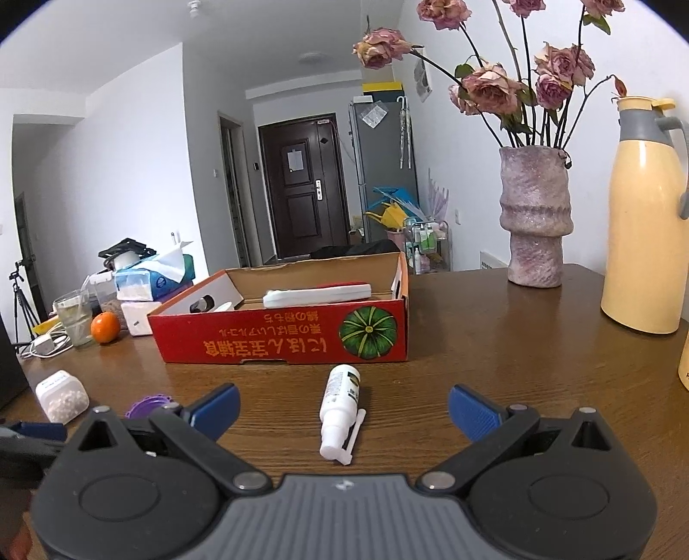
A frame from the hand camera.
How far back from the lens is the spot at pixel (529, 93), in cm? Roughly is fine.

About 34 centimeters

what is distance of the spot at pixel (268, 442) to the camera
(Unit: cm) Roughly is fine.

About 24 centimeters

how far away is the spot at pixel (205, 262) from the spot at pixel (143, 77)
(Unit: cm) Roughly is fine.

About 205 centimeters

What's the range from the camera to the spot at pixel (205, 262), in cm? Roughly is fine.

About 270 centimeters

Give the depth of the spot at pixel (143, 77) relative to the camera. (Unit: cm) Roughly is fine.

About 199 centimeters

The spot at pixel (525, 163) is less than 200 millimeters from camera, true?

Nope

